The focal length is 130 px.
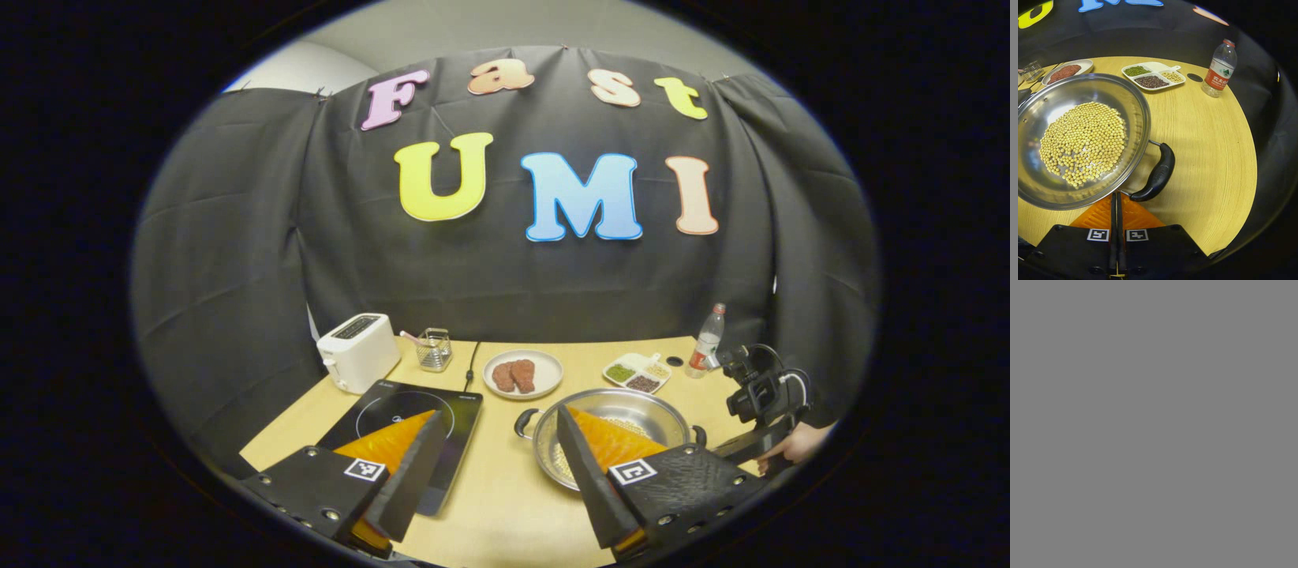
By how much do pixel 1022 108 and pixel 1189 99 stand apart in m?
0.39

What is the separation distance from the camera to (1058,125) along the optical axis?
186 millimetres

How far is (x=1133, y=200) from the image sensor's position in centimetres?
11.7

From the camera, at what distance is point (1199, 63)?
1.504 feet

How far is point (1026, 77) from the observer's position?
253 mm

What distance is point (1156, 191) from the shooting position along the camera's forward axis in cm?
12.2

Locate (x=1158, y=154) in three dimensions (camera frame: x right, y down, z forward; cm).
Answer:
(0.2, 2.8, 20.9)

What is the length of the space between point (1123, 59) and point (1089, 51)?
0.620ft

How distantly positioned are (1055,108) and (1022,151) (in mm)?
126

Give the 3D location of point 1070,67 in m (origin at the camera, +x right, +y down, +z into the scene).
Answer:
(-0.288, -0.315, 0.304)

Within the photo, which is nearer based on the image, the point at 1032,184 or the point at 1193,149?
the point at 1032,184

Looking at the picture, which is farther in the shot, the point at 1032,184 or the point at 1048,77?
the point at 1048,77

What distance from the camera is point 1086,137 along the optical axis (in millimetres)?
186

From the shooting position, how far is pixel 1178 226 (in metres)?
0.07

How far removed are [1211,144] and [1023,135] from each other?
38.0 centimetres

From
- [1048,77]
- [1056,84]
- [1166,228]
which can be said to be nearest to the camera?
[1166,228]

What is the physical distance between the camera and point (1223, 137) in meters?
0.25

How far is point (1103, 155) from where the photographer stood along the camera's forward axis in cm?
17.7

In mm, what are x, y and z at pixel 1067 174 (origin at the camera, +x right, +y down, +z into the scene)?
(-135, 63, 149)

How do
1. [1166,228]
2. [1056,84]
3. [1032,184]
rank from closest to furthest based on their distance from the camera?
[1166,228], [1032,184], [1056,84]

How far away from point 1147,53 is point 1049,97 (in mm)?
452

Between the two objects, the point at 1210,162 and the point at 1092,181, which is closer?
the point at 1092,181

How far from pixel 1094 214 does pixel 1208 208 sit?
0.18 m
